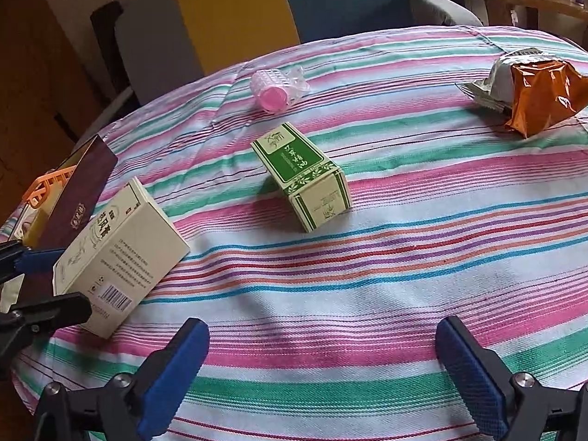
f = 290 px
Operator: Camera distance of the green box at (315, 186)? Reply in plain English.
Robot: 13.7 centimeters.
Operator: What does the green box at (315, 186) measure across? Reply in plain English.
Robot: My estimate is 2.9 centimeters.
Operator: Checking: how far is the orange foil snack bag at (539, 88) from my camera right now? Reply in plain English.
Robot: 12.4 centimeters.
